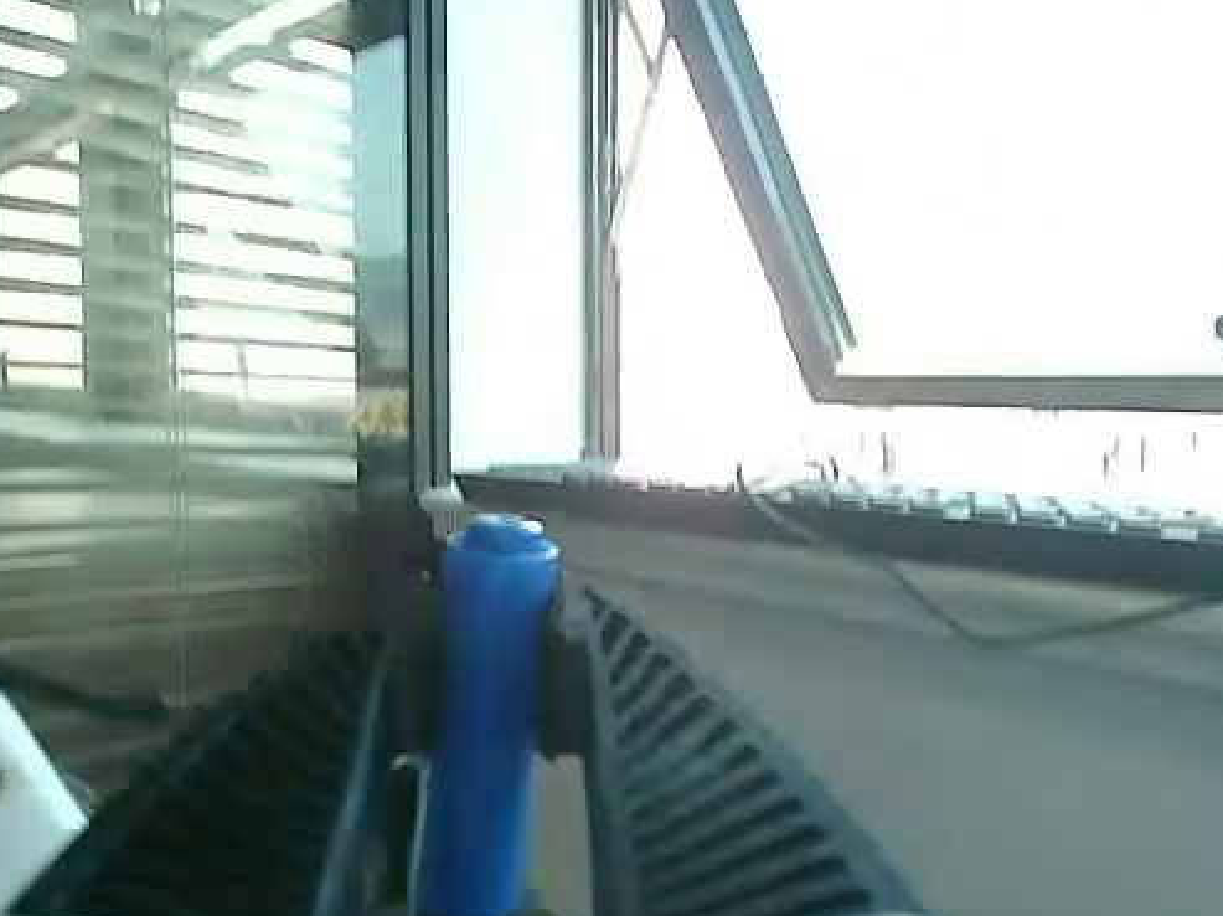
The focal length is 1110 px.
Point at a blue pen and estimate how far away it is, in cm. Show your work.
Pixel: (480, 753)
Edge pixels: (433, 748), (534, 757)
Span in the image = sqrt((534 - 433)**2 + (757 - 748)**2) = 101 px
Real span ~ 1.2 cm
Distance from the camera = focal length * real span / span in the image = 1110 * 1.2 / 101 = 13.2 cm
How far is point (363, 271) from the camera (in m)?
0.83
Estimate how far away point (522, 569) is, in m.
0.12
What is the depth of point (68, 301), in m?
0.70
